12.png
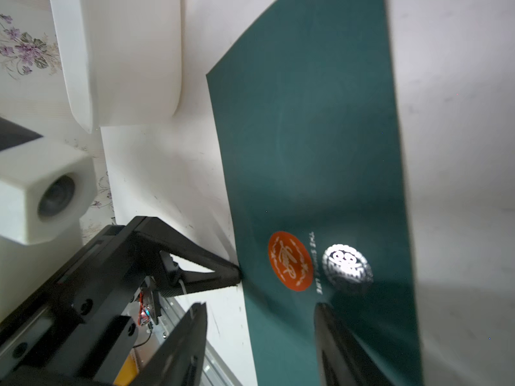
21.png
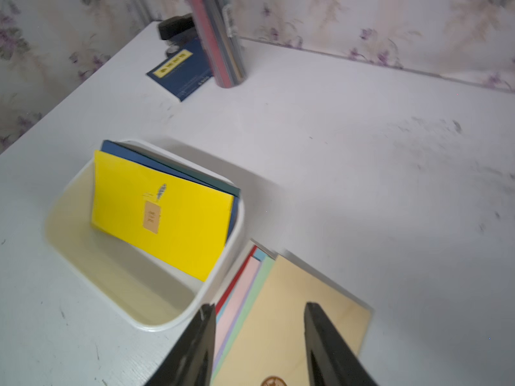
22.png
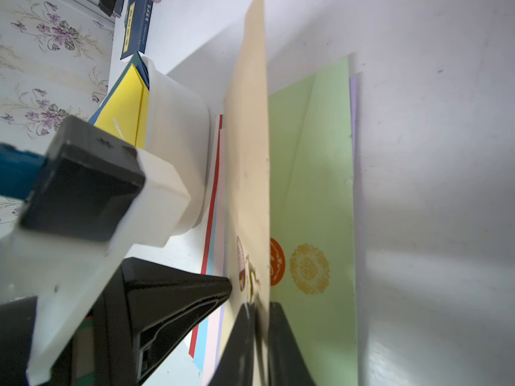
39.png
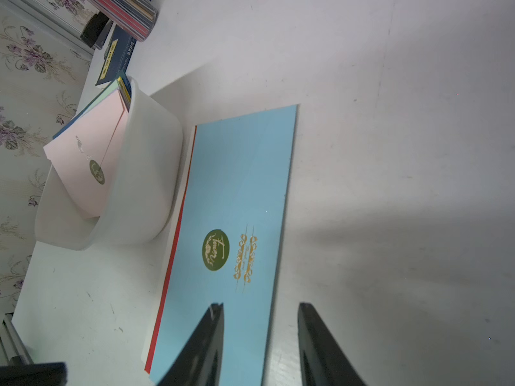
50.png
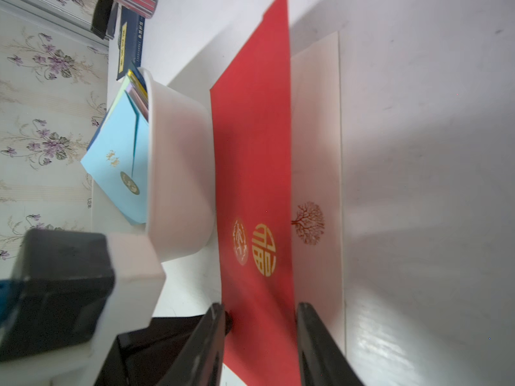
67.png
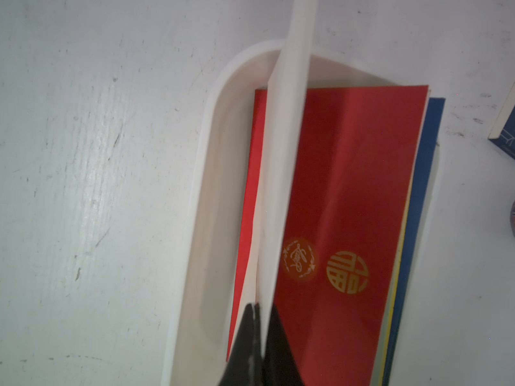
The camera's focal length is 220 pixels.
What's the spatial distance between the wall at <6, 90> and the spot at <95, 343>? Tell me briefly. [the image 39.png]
Around 26.7 inches, point to point.
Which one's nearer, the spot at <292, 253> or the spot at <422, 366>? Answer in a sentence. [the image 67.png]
That's the spot at <292, 253>.
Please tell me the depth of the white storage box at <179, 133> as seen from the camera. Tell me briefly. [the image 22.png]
Close to 7.4 inches.
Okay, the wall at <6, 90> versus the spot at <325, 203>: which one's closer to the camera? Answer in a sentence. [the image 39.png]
The spot at <325, 203> is closer.
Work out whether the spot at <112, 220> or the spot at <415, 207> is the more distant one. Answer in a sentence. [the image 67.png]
It would be the spot at <112, 220>.
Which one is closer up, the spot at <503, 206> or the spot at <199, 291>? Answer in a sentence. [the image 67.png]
I'd say the spot at <199, 291>.
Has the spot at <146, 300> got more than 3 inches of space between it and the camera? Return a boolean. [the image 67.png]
True
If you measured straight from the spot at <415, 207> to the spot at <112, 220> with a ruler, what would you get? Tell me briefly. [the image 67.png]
Roughly 8.6 inches in a straight line.
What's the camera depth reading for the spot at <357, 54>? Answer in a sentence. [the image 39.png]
I'd say 5.9 inches.
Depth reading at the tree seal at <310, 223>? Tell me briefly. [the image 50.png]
Approximately 5.2 inches.
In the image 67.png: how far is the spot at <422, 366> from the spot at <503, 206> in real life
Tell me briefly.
7.9 inches or so.
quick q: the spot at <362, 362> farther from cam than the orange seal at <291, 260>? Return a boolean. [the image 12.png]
False
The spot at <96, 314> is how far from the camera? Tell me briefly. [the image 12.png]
Maybe 4.8 inches.
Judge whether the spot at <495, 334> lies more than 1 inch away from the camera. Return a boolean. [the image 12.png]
True
